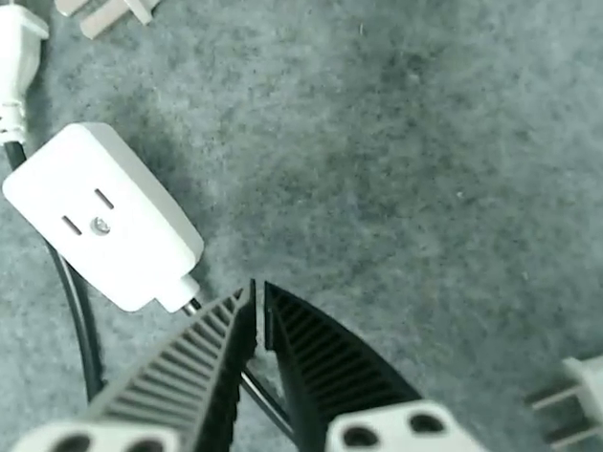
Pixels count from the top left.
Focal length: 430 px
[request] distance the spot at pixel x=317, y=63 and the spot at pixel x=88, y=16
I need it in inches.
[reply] 2.9
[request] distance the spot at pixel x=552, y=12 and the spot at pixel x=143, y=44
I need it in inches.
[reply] 4.8
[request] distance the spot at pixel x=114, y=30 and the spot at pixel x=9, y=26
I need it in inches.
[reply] 1.1
